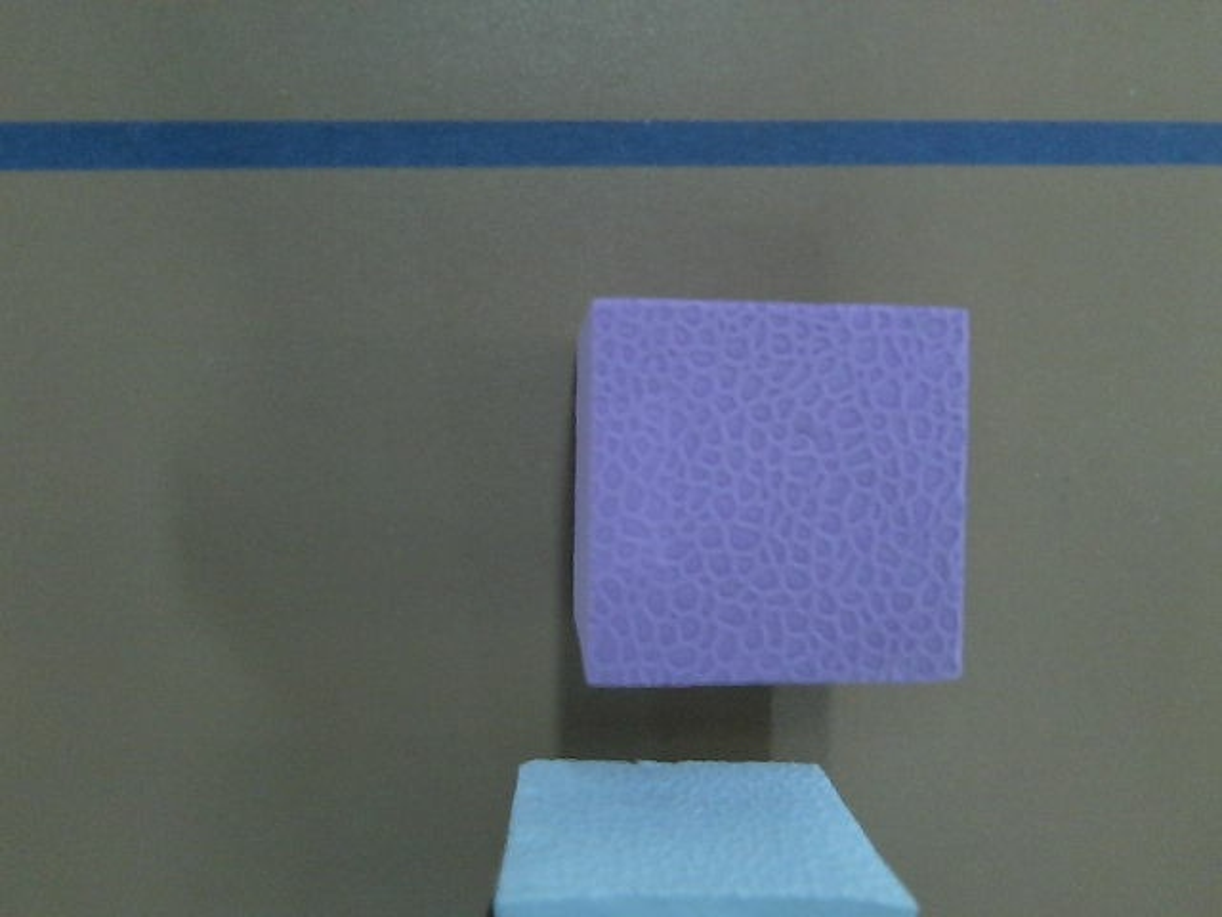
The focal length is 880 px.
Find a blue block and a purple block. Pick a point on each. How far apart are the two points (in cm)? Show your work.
Blue block: pixel (613, 839), depth ≈ 11.9 cm
Purple block: pixel (774, 447), depth ≈ 13.8 cm
Difference in the image plane ≈ 5.9 cm
Depth difference = 13.8 - 11.9 = 1.9 cm
Straight-line distance = √(difference in the image plane² + depth difference²) = √(5.9² + 1.9²) = 6.2 cm
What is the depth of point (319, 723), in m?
0.193
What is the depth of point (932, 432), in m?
0.140
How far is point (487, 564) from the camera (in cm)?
19.5
